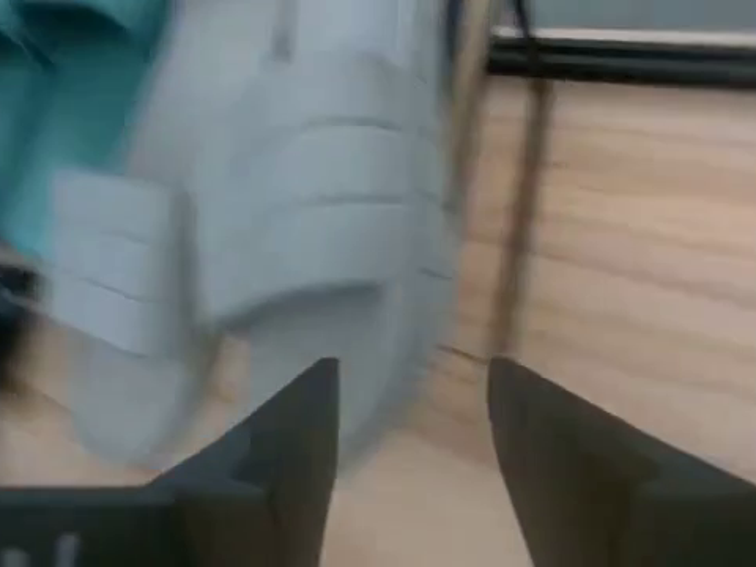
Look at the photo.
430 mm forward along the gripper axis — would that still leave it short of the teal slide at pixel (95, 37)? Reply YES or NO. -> NO
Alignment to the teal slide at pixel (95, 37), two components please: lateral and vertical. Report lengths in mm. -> I'd say 179 mm to the left and 89 mm up.
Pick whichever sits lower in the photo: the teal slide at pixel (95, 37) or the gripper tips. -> The gripper tips are lower in the photo.
